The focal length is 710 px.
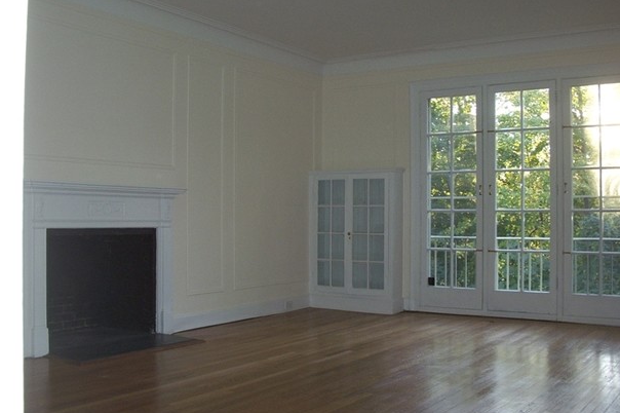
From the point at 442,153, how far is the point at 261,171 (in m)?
2.09

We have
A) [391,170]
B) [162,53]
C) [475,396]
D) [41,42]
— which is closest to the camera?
[475,396]

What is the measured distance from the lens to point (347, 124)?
874 centimetres

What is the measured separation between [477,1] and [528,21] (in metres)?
0.87

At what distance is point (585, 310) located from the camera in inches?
288

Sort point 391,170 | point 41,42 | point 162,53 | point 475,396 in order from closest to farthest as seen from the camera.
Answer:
point 475,396 → point 41,42 → point 162,53 → point 391,170

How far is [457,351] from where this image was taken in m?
5.81

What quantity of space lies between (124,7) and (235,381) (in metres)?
3.49

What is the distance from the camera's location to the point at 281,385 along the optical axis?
15.0 feet

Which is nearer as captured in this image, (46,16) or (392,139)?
(46,16)

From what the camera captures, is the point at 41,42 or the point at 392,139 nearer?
the point at 41,42

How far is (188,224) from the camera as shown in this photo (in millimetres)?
6863

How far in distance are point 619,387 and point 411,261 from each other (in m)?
3.88

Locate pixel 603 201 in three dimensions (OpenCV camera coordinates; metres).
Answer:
(2.99, -0.05, 7.21)

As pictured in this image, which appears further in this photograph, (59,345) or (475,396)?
(59,345)

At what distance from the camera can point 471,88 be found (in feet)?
26.1

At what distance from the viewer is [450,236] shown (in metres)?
8.05

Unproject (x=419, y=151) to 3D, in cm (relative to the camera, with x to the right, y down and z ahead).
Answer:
(127, -64, 824)

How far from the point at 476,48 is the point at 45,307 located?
17.2 feet

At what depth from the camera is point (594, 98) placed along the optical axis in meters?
7.30

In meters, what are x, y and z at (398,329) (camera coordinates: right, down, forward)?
(0.88, 1.21, 7.02)

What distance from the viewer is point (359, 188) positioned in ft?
27.4

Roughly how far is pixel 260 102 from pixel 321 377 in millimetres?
3827
